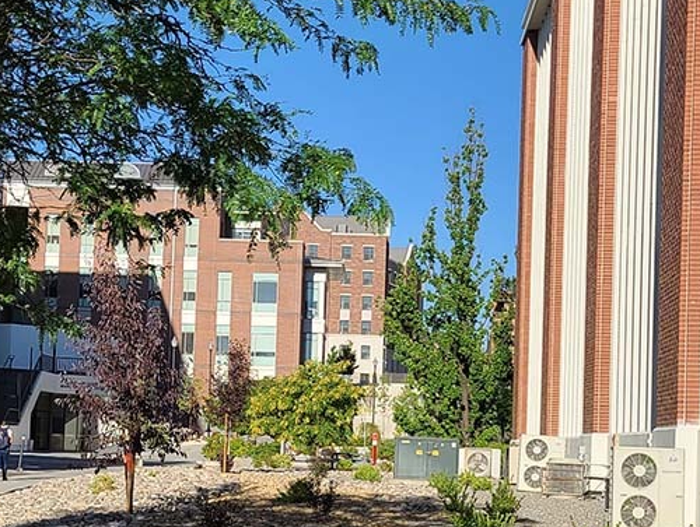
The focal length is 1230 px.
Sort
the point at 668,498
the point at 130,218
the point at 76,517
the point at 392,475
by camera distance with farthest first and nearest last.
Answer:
the point at 392,475, the point at 76,517, the point at 668,498, the point at 130,218

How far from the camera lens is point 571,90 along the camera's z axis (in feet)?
109

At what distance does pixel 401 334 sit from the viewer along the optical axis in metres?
35.6

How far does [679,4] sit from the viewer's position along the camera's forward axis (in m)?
18.5

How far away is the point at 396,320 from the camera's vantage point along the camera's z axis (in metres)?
35.4

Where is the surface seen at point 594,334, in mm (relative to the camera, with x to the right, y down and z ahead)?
(4955, 1466, 25473)

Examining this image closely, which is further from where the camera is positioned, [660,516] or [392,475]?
[392,475]

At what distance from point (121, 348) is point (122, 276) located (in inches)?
90.0

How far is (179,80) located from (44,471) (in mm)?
32100

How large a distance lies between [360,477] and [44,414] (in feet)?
133

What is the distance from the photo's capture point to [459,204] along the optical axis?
117 feet

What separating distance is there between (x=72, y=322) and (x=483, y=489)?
57.7 ft

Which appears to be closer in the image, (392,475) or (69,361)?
(392,475)

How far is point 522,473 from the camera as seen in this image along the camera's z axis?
27.3 metres

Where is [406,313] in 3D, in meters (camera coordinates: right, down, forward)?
(1.61, 1.45, 35.39)

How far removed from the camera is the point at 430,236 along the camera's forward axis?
1395 inches

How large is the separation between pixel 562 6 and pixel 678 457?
21054 mm

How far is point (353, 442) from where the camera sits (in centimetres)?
3865

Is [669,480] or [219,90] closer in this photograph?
[219,90]

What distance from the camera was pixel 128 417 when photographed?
849 inches

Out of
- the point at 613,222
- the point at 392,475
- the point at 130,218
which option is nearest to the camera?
the point at 130,218

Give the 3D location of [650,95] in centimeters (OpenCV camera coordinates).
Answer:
(528, -295, 2241)

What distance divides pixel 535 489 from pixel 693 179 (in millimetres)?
11361
